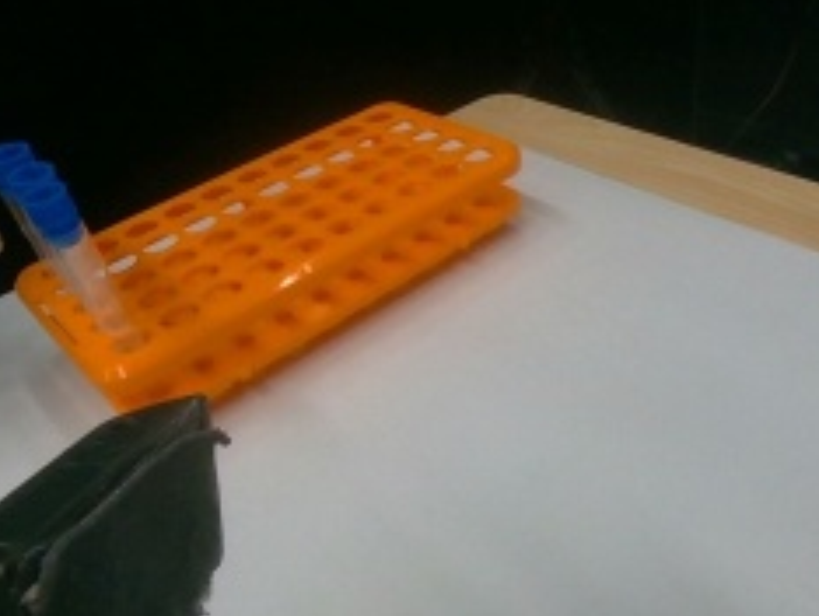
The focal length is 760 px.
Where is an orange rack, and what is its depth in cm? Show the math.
Position in the image: (271, 253)
Edges: (70, 356), (514, 150)
Span in the image = √((514 - 70)² + (356 - 150)²) = 489 px
Real span ≈ 23.9 cm
Depth = focal length · real span / span in the image = 760 · 23.9 / 489 = 37.1 cm
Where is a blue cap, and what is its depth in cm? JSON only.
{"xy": [1, 155], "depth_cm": 29.5}
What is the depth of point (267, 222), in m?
0.383
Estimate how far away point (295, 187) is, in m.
0.406
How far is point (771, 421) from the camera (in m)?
0.306
